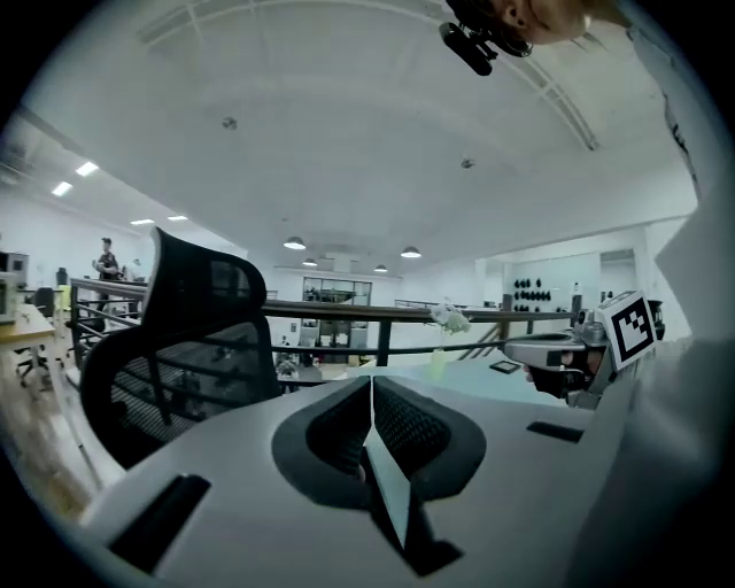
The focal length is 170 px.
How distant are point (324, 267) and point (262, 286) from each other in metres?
6.585

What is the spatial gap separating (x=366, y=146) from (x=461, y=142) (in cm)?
150.5

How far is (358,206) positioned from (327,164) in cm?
137.9

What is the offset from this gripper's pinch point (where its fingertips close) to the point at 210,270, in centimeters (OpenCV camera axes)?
(-34.6, -10.1, 18.5)

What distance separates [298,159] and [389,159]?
5.267ft

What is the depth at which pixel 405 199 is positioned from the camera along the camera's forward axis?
3.612 m

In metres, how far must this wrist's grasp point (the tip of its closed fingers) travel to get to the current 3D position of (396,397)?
0.029

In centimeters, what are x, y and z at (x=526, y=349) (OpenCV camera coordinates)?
(18.7, 6.8, 15.8)

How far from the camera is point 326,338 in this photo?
7.206m

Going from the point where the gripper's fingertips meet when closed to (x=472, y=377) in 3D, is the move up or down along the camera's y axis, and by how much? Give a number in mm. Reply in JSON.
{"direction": "down", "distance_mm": 305}

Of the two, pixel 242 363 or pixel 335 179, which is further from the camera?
pixel 335 179

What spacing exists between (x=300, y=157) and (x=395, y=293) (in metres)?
5.818

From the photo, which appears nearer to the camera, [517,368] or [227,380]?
[227,380]

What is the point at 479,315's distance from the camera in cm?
98.1

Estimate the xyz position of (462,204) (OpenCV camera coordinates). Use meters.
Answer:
(2.169, -2.038, 3.480)

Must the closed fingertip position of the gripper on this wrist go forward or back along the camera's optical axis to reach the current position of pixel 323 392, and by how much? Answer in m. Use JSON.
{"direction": "back", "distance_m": 0.027}

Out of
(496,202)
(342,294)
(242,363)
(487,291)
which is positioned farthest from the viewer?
(342,294)

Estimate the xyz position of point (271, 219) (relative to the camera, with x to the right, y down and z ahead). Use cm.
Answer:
(-261.2, -197.0, 412.0)

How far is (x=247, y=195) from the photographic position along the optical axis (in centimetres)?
297.3

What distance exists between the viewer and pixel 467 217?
12.540 ft

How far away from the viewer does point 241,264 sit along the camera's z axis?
0.393 metres

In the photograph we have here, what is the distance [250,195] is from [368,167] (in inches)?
100.59

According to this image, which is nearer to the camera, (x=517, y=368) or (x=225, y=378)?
(x=225, y=378)

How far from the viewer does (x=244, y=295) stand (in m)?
0.392

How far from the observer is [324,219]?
4502 mm

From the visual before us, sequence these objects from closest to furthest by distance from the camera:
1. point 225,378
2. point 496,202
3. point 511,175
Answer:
point 225,378
point 511,175
point 496,202

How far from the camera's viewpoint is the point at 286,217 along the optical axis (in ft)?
13.665
